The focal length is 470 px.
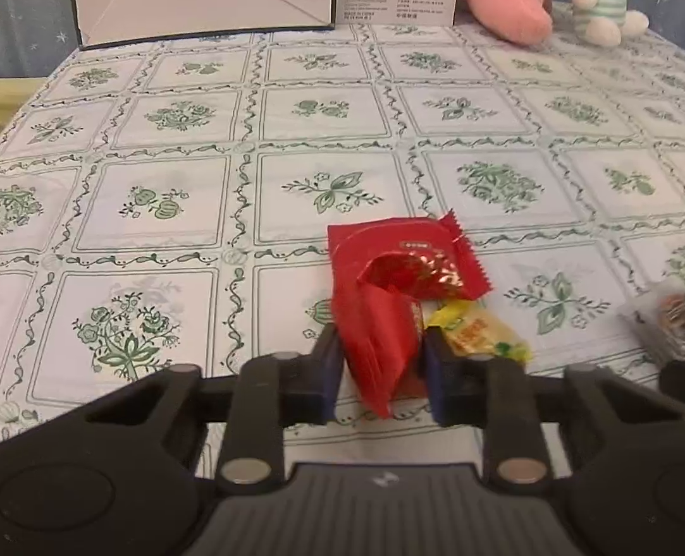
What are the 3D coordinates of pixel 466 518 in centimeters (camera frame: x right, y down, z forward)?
(1.5, 3.2, 5.4)

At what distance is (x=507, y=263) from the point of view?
8.89 inches

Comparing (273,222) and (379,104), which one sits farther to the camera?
(379,104)

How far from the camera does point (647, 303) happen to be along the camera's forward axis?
0.195 metres

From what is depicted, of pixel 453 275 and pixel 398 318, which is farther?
pixel 453 275

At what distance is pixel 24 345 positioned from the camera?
0.600ft

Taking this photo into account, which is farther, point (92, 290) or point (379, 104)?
point (379, 104)

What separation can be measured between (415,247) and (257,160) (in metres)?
0.128

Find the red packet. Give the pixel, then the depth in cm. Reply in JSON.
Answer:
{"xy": [376, 335], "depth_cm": 13.2}

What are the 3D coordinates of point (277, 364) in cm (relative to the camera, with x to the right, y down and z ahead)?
(-1.4, 1.9, 10.2)

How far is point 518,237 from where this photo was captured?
0.239 metres

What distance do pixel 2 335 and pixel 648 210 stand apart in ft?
1.224

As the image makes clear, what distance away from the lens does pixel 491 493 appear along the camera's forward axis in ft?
0.191

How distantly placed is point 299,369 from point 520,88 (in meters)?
0.339

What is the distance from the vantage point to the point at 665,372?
165 millimetres

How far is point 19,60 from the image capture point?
2.735ft

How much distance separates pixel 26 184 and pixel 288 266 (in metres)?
0.192

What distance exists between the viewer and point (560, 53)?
0.417m
